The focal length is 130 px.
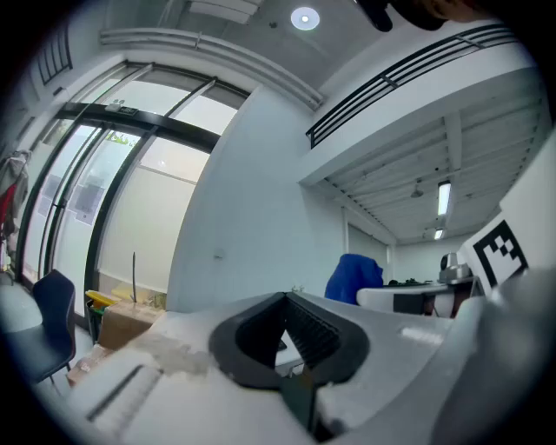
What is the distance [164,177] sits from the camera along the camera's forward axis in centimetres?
116.8

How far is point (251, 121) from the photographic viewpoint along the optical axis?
5.224ft

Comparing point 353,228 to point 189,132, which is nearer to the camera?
point 189,132

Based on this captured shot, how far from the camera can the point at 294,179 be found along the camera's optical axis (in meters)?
1.798

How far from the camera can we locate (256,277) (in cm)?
121.4

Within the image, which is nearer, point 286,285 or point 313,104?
point 286,285

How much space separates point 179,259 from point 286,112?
2.941 meters

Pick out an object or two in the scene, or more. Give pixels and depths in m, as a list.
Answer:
- blue cloth (351, 276): 0.138 m

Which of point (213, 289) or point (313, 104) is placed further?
point (313, 104)

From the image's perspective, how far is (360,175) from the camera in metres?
1.803

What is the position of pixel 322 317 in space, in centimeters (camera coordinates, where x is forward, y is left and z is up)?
(6.4, -2.3, -5.3)

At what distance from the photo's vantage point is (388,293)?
105 mm

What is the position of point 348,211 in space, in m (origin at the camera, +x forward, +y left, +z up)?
(2.501, -1.369, 0.285)

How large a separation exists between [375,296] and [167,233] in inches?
63.66

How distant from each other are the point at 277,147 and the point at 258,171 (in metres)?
0.610

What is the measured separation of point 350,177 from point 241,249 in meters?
1.931

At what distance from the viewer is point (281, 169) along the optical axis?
1693mm

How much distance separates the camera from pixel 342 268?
15.1 cm
